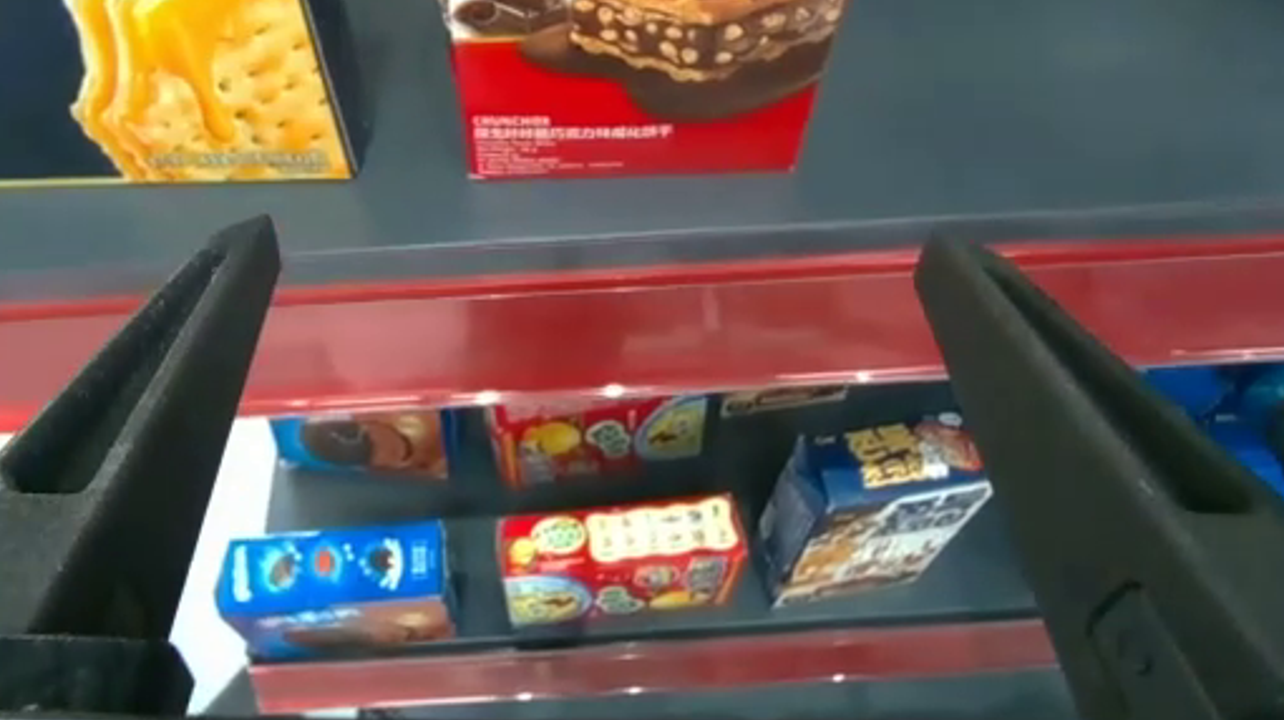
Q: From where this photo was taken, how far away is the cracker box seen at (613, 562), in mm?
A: 495mm
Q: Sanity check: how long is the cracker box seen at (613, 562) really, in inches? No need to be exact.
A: 6in
